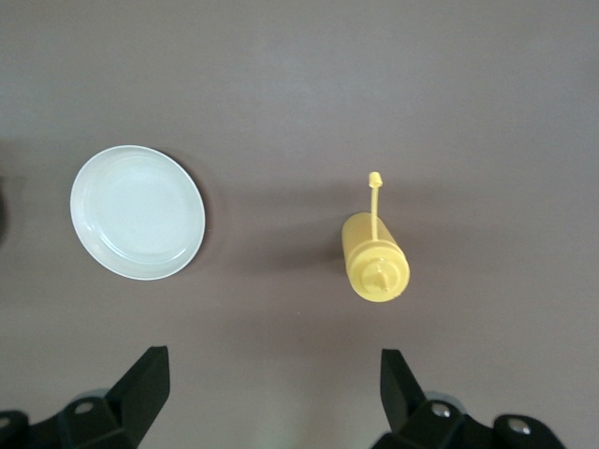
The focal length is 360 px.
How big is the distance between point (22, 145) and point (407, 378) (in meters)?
0.626

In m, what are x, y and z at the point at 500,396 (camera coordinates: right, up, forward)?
(0.322, -0.276, 0.581)

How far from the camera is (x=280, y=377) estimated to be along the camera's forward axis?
1.961 ft

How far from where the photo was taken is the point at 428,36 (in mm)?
459

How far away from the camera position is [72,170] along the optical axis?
1.744ft

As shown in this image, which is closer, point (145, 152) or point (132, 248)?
point (145, 152)

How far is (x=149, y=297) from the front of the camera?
0.576 m

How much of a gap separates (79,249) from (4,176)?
15.1 centimetres

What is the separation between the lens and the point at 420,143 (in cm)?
49.2

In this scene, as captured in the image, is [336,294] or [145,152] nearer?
[145,152]

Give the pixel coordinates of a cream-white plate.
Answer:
(137, 210)

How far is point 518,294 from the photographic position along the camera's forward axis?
1.761ft

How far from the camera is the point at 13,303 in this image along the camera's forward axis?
594mm

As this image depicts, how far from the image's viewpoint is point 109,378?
0.619 meters

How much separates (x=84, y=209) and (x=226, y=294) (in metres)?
0.243

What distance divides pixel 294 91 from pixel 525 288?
442 mm

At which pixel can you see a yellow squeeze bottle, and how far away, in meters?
(376, 262), 0.363 meters

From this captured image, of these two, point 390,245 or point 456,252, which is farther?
point 456,252

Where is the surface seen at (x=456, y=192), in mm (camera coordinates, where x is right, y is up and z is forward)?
(216, 47, 505)
